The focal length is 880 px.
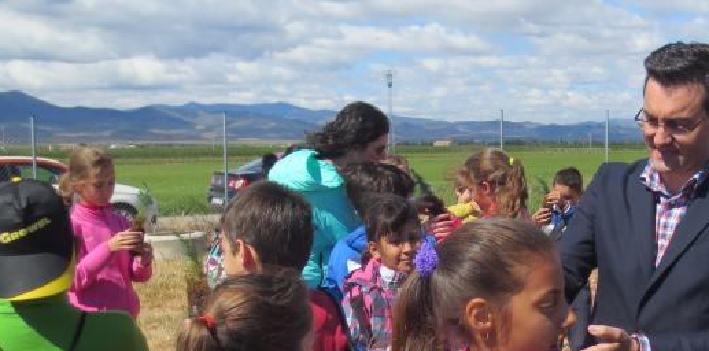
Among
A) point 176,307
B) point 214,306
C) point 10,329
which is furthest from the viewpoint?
point 176,307

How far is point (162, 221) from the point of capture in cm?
1968

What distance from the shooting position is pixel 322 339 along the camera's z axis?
322 centimetres

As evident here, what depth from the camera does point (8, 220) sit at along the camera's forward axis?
112 inches

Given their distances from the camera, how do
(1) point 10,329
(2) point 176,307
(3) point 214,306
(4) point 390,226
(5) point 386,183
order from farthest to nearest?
1. (2) point 176,307
2. (5) point 386,183
3. (4) point 390,226
4. (1) point 10,329
5. (3) point 214,306

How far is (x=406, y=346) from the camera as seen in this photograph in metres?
2.23

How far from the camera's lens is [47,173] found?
17650 mm

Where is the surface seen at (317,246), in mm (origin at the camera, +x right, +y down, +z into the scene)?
(-197, 387, 4851)

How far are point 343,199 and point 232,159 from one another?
61.8 m

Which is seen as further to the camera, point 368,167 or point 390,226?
point 368,167

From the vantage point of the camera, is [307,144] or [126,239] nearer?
[126,239]

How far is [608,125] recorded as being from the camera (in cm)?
2142

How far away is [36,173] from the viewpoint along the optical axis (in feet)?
50.4

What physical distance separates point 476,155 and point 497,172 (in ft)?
0.85

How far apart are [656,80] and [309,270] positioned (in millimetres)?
2419

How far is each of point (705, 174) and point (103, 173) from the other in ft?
12.4

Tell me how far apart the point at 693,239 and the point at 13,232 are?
210cm

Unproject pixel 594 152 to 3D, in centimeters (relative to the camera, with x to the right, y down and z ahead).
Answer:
(1750, -171, 6293)

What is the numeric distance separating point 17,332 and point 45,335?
0.08 metres

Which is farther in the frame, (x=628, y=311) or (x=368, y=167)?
(x=368, y=167)

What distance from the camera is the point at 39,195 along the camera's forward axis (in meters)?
2.95

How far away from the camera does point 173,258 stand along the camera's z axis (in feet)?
45.1

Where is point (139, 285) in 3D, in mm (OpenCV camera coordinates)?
(-2766, 1447, 11802)
